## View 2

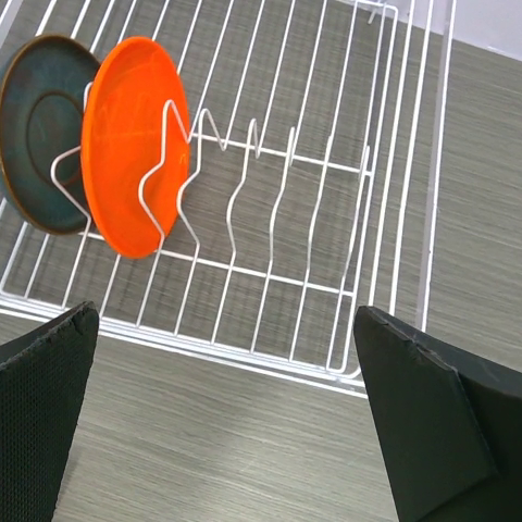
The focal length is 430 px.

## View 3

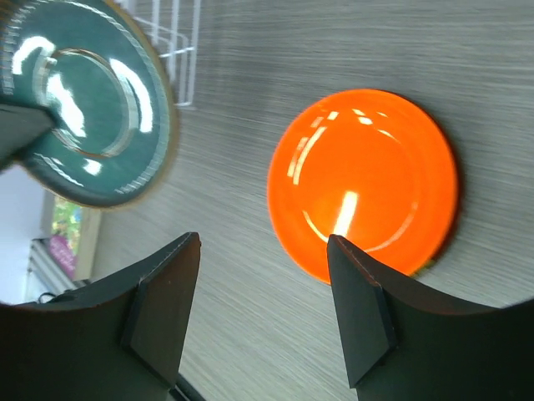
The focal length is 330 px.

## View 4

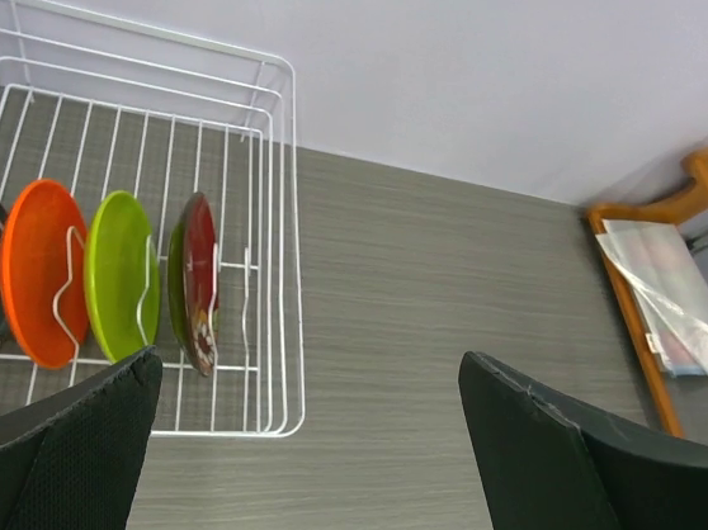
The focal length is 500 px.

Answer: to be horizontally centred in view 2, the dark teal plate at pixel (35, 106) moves right.
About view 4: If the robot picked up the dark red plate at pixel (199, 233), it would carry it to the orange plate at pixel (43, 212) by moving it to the left in the frame.
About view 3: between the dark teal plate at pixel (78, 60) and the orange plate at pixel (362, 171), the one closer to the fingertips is the orange plate.
